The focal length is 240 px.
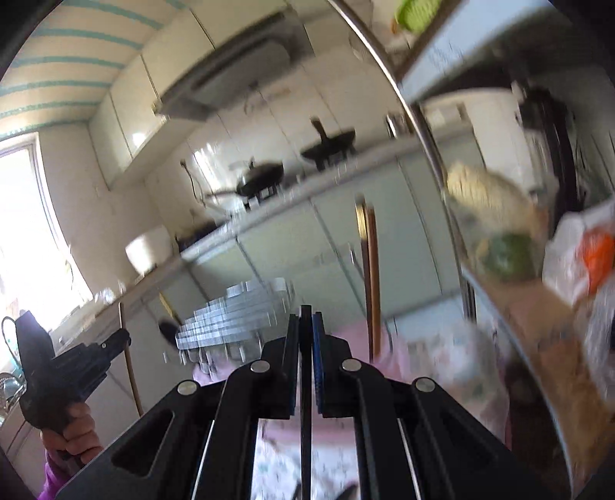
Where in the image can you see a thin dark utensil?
(306,404)

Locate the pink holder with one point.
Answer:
[358,342]

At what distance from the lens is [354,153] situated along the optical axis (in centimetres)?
101.4

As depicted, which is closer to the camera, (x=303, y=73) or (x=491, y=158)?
(x=491, y=158)

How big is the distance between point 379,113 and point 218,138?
1068 millimetres

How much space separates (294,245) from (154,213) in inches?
55.96

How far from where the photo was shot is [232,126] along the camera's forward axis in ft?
4.428

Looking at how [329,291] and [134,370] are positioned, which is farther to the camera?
[329,291]

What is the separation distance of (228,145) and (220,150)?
2.56 inches

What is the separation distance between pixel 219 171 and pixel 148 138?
0.574 meters

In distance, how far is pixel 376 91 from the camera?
111.1cm

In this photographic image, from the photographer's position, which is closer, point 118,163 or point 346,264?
point 346,264

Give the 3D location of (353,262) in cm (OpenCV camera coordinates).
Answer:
(20.1, 0.3, 100.6)

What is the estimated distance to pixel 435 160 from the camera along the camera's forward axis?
15.31 inches

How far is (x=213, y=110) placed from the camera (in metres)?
1.288

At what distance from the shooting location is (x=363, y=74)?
1.081m

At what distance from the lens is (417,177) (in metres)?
0.809

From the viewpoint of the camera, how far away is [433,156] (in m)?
0.386

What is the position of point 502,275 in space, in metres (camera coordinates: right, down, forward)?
(0.330, 0.024, 0.298)
